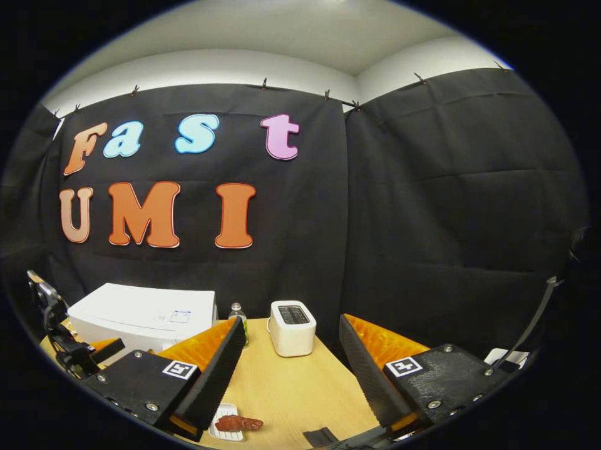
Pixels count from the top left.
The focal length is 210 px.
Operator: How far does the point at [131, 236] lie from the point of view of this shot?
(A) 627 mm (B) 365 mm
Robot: (A)
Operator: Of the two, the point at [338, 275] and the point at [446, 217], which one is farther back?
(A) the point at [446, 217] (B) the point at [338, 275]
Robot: (B)
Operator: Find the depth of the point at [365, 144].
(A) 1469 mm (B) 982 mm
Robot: (B)
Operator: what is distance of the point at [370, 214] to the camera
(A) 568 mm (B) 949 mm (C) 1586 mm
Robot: (B)
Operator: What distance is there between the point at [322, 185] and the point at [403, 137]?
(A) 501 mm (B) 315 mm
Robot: (A)
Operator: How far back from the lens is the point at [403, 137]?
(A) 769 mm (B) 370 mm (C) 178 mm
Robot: (A)
